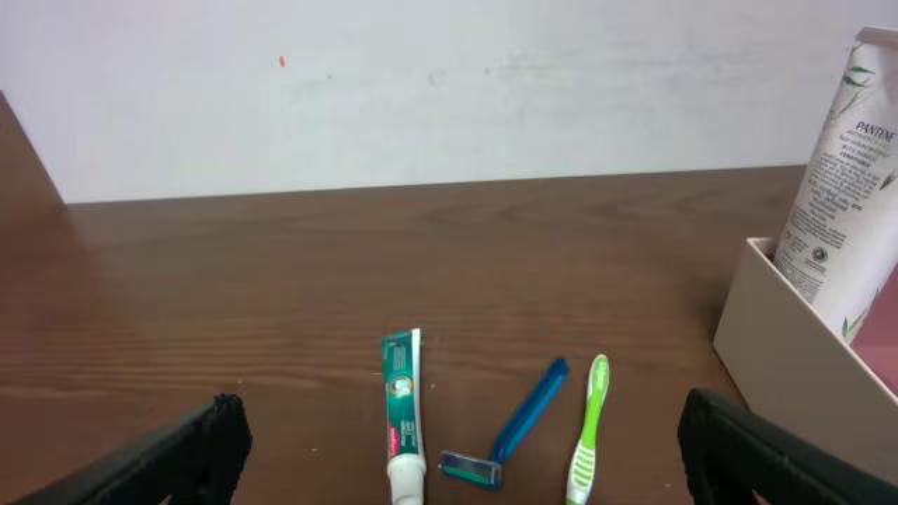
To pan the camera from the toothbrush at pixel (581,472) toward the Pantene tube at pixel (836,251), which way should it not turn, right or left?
left
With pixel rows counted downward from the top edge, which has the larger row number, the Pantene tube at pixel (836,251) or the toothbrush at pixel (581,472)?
the toothbrush
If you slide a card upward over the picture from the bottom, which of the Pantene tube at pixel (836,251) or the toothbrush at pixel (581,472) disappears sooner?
the toothbrush
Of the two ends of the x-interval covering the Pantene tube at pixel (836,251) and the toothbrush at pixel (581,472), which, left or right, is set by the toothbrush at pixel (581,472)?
left
